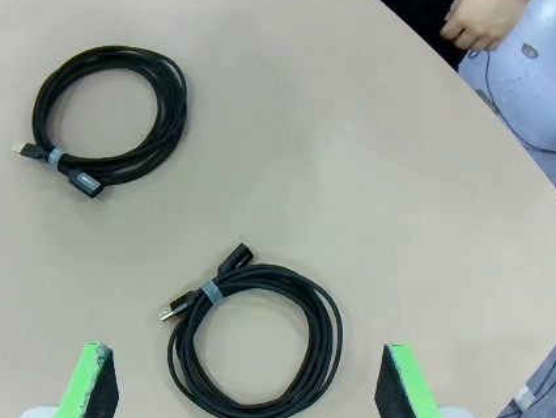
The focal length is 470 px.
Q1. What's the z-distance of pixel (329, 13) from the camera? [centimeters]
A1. 51.0 centimeters

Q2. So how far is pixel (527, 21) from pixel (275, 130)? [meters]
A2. 1.810 meters

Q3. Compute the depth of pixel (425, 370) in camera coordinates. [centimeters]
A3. 39.5 centimeters

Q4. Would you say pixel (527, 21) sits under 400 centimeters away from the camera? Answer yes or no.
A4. yes

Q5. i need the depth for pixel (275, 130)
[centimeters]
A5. 45.4 centimeters

